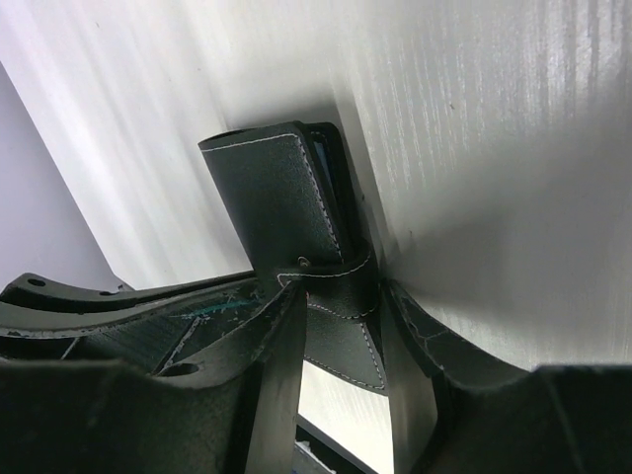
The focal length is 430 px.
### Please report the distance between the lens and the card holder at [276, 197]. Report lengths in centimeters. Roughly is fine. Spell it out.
Fifteen centimetres.

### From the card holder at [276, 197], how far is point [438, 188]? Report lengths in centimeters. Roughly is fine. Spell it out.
Six centimetres.

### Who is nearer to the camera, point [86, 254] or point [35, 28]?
Point [35, 28].

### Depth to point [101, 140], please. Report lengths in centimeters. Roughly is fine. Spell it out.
Thirty-eight centimetres.

